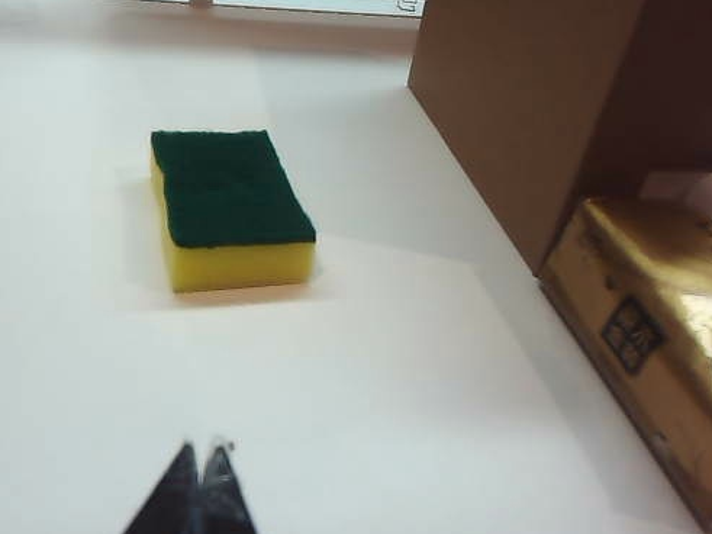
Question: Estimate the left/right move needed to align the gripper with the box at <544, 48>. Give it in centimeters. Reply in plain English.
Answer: The lateral offset of the box at <544, 48> from the gripper fingertips is 14.9 centimeters to the right.

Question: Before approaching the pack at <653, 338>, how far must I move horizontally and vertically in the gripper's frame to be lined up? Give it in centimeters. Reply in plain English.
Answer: In the gripper's frame, pointing the fingers straight at the pack at <653, 338> calls for a shift of 16.3 centimeters to the right and 9.5 centimeters down.

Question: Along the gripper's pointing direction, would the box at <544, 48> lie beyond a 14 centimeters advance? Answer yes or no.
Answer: Yes

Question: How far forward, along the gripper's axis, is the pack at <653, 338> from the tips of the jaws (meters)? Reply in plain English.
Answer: The remaining forward travel before the fingers are even with the pack at <653, 338> is 0.143 meters.

